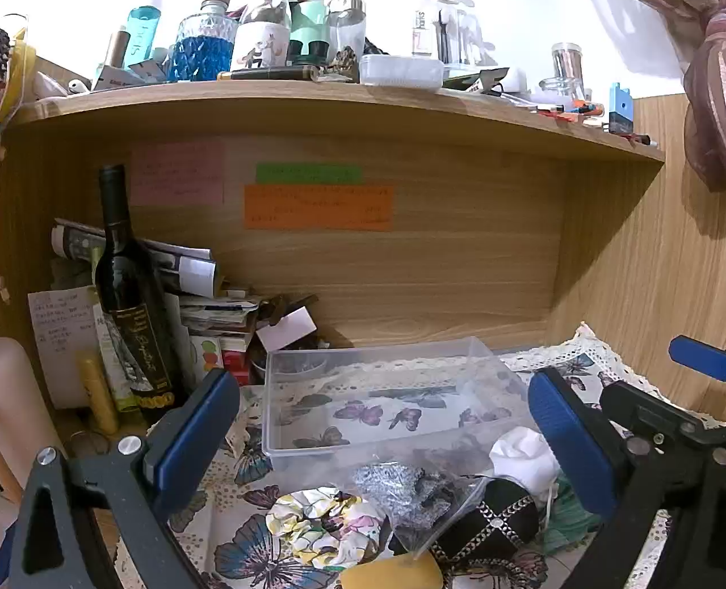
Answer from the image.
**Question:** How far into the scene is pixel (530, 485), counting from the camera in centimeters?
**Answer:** 22.2 centimeters

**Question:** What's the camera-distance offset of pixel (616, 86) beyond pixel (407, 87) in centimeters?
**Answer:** 9.0 centimeters

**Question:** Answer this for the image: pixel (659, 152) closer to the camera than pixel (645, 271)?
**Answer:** Yes

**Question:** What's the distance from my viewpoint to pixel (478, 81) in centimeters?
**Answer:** 24.3 centimeters

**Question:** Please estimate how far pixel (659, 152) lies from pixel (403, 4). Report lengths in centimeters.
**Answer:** 42.0 centimeters

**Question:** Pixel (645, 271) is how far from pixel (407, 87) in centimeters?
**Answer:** 40.1 centimeters

